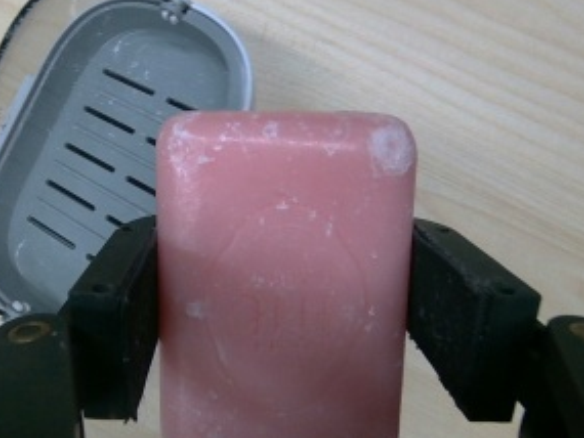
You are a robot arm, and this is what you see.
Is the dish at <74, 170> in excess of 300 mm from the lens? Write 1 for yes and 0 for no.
0
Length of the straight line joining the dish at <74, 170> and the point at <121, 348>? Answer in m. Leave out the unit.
0.12
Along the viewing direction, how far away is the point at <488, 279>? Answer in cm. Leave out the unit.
8
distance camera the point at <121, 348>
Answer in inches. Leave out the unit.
3
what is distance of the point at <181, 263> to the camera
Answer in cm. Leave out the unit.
8
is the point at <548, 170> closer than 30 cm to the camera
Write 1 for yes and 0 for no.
1
